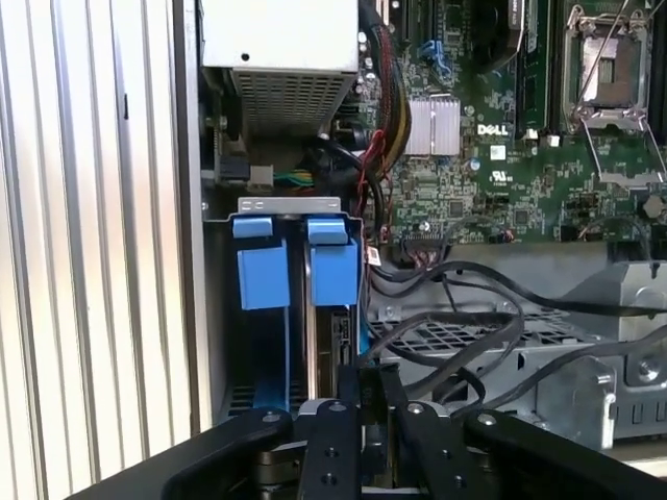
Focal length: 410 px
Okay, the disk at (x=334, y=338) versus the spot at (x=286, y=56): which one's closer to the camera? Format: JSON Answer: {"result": "spot at (x=286, y=56)"}
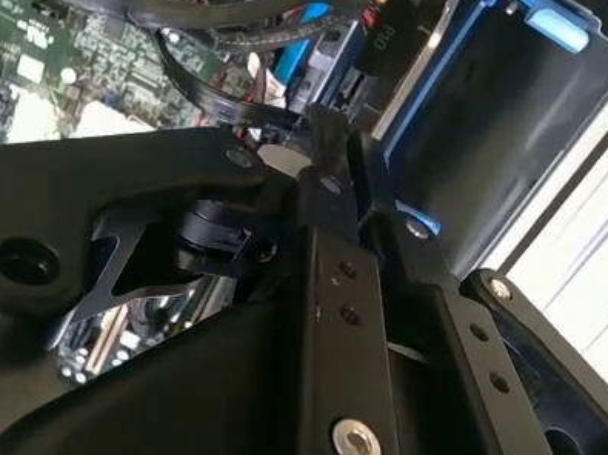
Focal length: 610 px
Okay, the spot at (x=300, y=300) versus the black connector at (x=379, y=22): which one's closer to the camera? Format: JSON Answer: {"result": "spot at (x=300, y=300)"}
